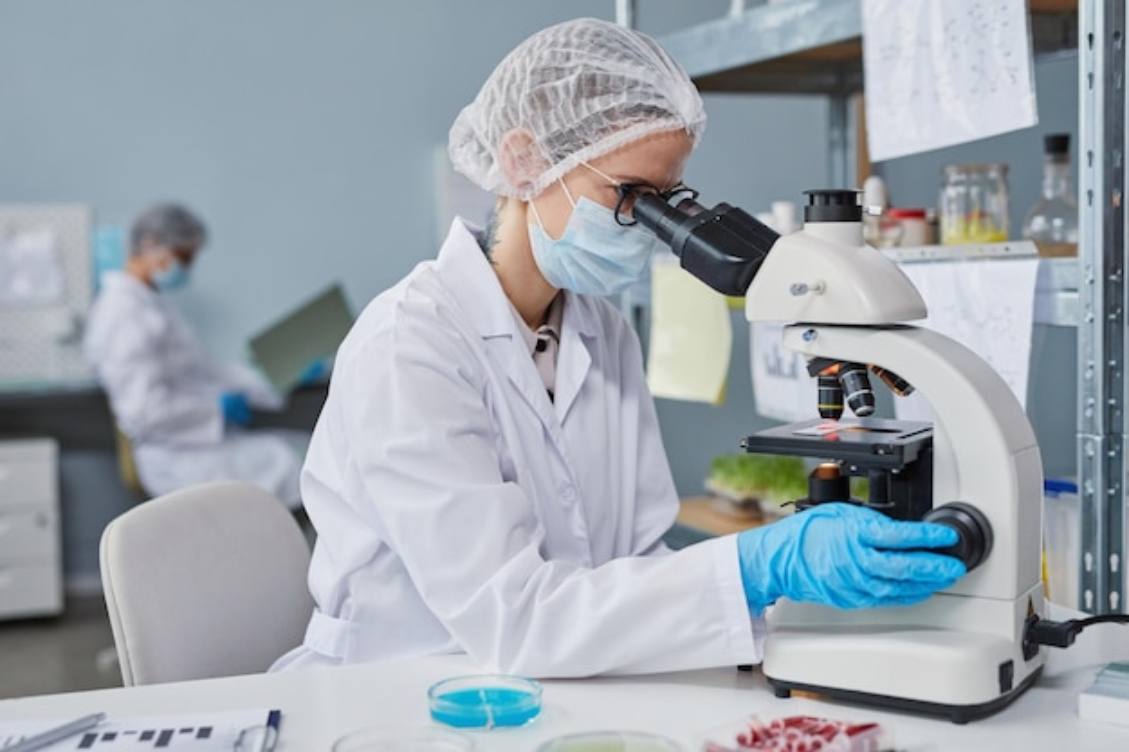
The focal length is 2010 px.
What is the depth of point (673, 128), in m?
1.708
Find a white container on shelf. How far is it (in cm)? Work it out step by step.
Position in the image: (1061, 541)
Endpoints: (1057, 478), (1063, 605)
Span in pixels = sqrt((1063 - 1057)^2 + (605 - 478)^2) = 127 px
True span ≈ 12.2 cm
Distance = focal length * true span / span in pixels = 2010 * 12.2 / 127 = 193.1 cm
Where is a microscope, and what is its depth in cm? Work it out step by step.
Position in the image: (893, 457)
Endpoints: (810, 193), (987, 713)
Span in pixels = sqrt((987 - 810)^2 + (713 - 193)^2) = 549 px
True span ≈ 40.3 cm
Distance = focal length * true span / span in pixels = 2010 * 40.3 / 549 = 147.5 cm
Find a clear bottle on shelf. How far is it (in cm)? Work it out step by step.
Position in the image: (1054, 202)
Endpoints: (1052, 255), (1057, 134)
Span in pixels = sqrt((1057 - 1052)^2 + (255 - 134)^2) = 121 px
True span ≈ 12.2 cm
Distance = focal length * true span / span in pixels = 2010 * 12.2 / 121 = 202.7 cm
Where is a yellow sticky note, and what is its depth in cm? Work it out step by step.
Position in the image: (688, 338)
Endpoints: (675, 264), (697, 401)
Span in pixels = sqrt((697 - 675)^2 + (401 - 264)^2) = 139 px
True span ≈ 16.4 cm
Distance = focal length * true span / span in pixels = 2010 * 16.4 / 139 = 237.2 cm
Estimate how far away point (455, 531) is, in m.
1.571
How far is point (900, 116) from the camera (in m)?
2.015
